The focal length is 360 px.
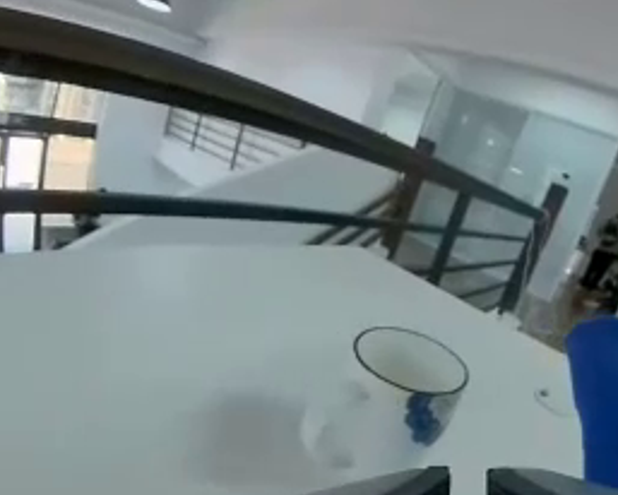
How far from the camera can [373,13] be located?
12.379 feet

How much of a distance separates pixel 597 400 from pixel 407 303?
19.21 inches

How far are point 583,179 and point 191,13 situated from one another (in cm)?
643.5

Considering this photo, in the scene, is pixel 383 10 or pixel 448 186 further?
pixel 383 10

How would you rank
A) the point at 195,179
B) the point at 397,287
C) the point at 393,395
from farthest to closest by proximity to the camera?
the point at 195,179
the point at 397,287
the point at 393,395

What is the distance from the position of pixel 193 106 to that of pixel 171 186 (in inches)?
230.71

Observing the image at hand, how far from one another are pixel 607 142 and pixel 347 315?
191.35 inches

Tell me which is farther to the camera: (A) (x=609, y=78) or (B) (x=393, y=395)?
(A) (x=609, y=78)

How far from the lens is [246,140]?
5.57 metres

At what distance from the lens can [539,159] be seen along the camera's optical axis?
4141 millimetres

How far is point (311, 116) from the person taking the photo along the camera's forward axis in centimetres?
76.5

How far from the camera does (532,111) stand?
13.747 ft

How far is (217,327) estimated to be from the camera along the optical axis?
408mm

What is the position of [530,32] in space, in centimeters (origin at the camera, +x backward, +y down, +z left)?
(-257.4, -197.1, -171.3)

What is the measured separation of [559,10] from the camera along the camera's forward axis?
238.1 centimetres

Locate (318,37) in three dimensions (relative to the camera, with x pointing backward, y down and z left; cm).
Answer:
(-442.0, -257.1, 3.2)

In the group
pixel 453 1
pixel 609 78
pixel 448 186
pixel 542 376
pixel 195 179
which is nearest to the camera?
pixel 542 376

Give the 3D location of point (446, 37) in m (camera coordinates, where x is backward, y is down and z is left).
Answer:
(-3.169, -2.078, -1.147)

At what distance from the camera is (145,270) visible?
0.49 meters

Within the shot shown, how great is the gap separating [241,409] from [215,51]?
696.5cm

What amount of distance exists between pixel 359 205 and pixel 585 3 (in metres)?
2.66

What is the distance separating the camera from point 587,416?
0.430 feet
